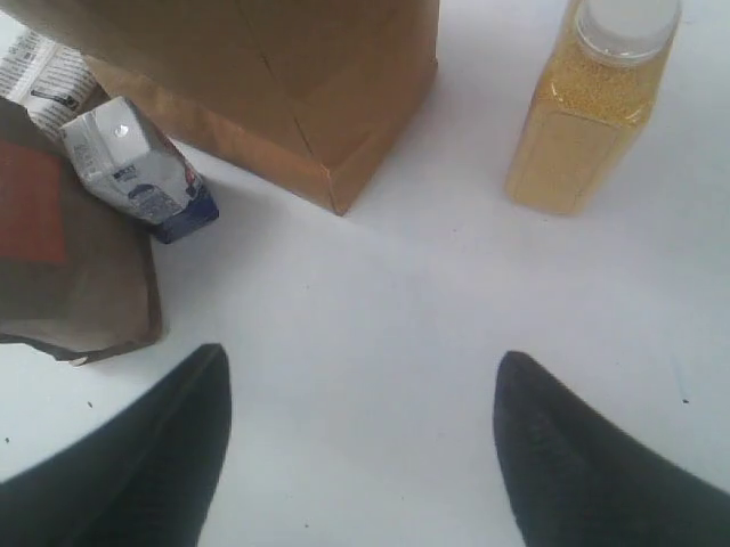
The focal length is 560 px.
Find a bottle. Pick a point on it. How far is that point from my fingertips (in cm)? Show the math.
Where the fingertips would meet: at (361, 397), depth ≈ 12.0 cm
Bottle: at (592, 108), depth ≈ 26.3 cm
Forward = object depth - fingertip depth = 26.3 - 12.0 = 14.3 cm
Right of the fingertips ≈ 10.7 cm
Down from the fingertips ≈ -9.7 cm
Total distance = √(forward² + right² + down²) = √(14.3² + 10.7² + (-9.7)²) = 20.3 cm
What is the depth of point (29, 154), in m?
0.314
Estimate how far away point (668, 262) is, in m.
0.367
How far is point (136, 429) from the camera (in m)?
0.083
